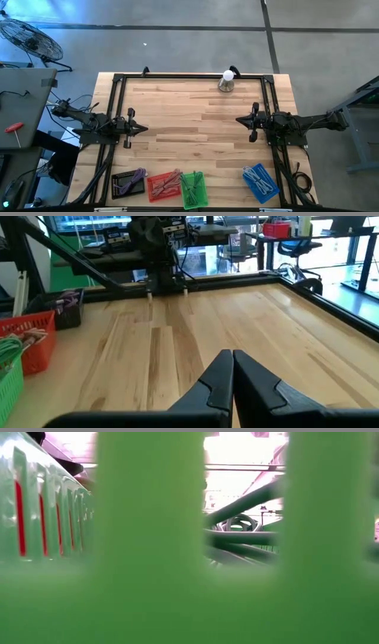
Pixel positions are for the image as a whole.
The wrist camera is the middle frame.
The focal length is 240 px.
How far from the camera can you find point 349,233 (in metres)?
2.249

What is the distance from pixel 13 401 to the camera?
0.349m

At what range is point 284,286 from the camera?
724 millimetres

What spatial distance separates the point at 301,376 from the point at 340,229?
2600 millimetres

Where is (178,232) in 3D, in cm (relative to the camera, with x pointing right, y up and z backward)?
(-2.4, 20.5, -54.8)

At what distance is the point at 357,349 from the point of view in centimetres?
39.1

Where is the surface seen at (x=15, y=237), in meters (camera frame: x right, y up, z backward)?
(-0.437, 0.214, -0.638)

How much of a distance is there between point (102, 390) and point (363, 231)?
2864 mm

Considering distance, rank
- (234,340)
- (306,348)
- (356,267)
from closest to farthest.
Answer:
(306,348) < (234,340) < (356,267)

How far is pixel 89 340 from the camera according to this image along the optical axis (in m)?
0.518

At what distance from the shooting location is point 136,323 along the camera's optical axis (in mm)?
574

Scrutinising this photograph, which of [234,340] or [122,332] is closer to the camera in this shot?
[234,340]

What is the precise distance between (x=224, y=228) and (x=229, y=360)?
1108 millimetres

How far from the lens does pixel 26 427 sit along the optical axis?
1.040 ft

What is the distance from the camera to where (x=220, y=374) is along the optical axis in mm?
78

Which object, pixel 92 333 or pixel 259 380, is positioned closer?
pixel 259 380

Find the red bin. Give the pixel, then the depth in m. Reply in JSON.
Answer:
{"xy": [39, 347], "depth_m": 0.395}

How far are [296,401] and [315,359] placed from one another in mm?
369
